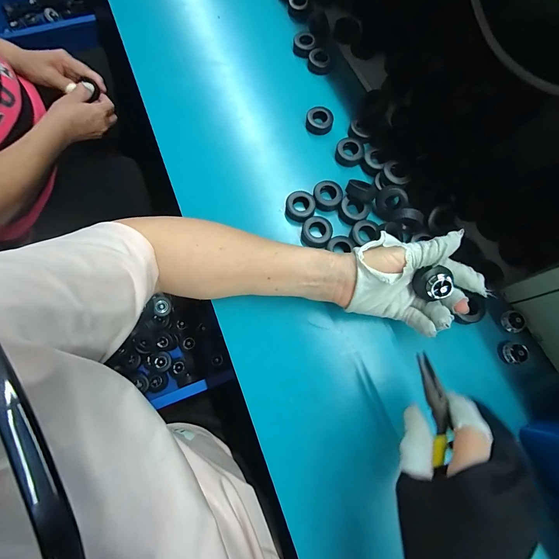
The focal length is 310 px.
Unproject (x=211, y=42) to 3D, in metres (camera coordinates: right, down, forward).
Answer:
(-0.105, -0.366, 0.472)

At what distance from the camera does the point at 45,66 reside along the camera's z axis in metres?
0.558

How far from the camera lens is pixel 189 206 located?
40.4cm

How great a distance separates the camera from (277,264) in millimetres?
316

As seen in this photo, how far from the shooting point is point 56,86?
1.881ft

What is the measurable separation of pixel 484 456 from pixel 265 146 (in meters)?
0.405

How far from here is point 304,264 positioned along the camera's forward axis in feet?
1.028

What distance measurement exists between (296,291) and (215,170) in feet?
0.694

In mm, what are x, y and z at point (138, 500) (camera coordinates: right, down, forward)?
(-115, 180, 259)

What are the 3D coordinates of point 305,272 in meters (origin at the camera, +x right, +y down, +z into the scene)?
(0.026, -0.008, 0.314)

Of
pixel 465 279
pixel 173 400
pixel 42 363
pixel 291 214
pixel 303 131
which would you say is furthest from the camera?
pixel 173 400

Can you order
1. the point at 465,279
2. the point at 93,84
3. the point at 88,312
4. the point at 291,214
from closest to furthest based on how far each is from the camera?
the point at 88,312
the point at 465,279
the point at 291,214
the point at 93,84

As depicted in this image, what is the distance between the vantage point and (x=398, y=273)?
293mm

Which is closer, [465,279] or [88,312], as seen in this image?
[88,312]

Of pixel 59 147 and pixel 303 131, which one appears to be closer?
pixel 303 131

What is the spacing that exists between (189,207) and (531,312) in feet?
1.382

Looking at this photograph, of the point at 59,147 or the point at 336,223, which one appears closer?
the point at 336,223

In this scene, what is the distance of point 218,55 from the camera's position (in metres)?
0.465

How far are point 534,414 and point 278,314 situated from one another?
30.6 cm

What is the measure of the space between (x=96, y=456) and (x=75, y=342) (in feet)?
0.296

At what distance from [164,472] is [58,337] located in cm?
15.9

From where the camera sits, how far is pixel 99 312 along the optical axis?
0.246m

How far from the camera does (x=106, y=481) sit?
0.244 metres
